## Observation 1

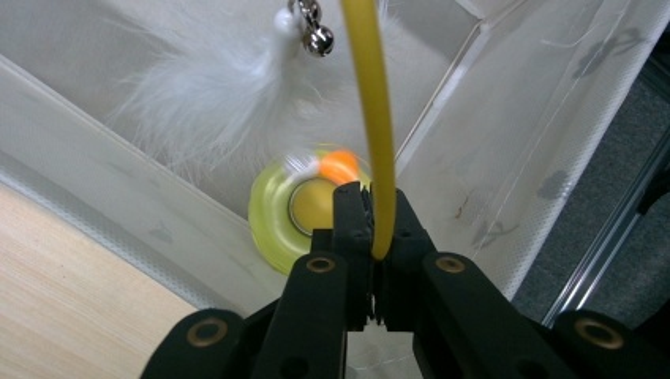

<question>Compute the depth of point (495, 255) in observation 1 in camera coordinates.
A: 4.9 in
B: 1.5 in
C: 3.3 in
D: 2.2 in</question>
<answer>A</answer>
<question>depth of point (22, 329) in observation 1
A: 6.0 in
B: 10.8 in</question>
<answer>B</answer>
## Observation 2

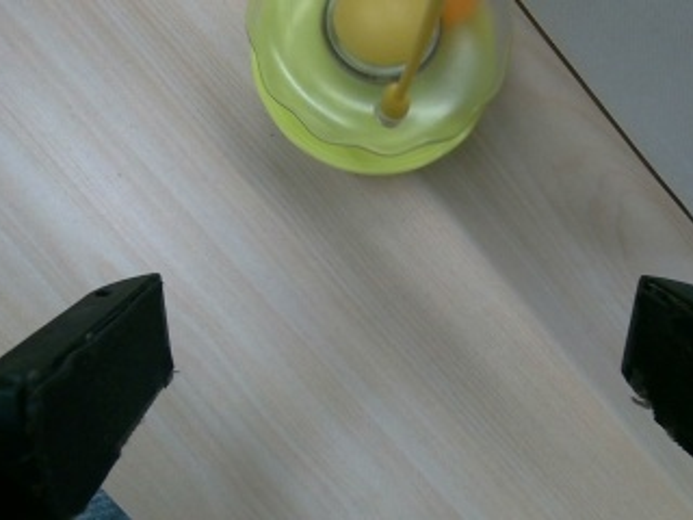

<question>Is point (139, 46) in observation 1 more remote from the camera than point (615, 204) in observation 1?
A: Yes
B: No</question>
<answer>B</answer>
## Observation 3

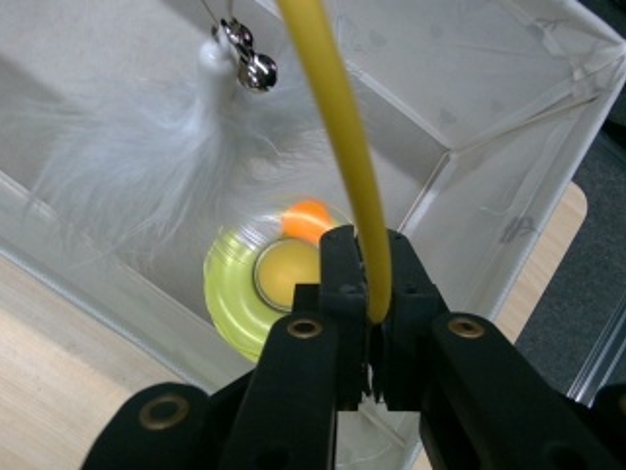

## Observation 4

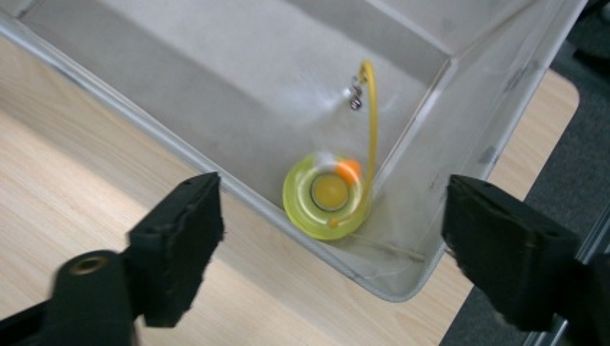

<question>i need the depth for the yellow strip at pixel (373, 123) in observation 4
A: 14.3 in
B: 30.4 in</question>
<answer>A</answer>
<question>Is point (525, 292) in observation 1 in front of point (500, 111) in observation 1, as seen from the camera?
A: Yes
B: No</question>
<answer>B</answer>
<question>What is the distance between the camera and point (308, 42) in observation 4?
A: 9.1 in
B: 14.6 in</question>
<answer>B</answer>
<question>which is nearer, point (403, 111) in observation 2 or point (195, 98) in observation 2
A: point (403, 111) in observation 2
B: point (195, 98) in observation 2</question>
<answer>A</answer>
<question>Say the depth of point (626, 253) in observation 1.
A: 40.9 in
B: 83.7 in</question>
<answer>A</answer>
